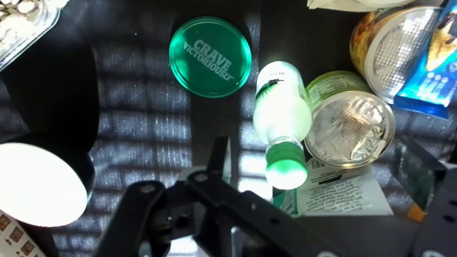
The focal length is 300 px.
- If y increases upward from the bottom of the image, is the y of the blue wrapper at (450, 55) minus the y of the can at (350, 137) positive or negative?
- Positive
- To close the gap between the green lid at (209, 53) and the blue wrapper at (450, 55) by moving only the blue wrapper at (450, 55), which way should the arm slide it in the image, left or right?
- Left
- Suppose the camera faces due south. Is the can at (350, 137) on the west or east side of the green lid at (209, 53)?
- West
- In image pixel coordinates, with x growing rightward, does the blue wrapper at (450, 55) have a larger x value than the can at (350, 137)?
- Yes
